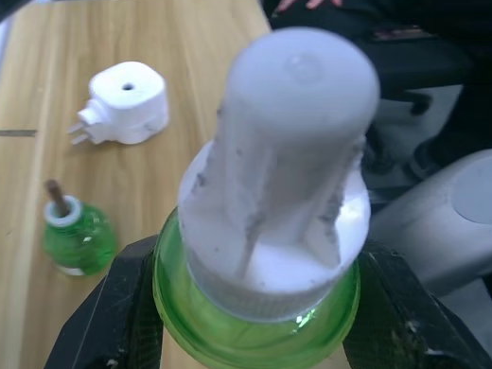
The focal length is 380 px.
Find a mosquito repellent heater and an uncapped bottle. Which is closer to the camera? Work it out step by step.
Mosquito repellent heater: pixel (124, 103), depth: about 29.9 cm
Uncapped bottle: pixel (77, 237), depth: about 22.8 cm
Comparison: 22.8 < 29.9
Answer: uncapped bottle
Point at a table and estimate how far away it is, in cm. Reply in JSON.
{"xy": [199, 44], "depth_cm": 42.0}
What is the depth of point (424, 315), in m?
0.061
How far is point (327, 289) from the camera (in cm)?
6.1
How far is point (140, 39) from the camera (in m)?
0.428
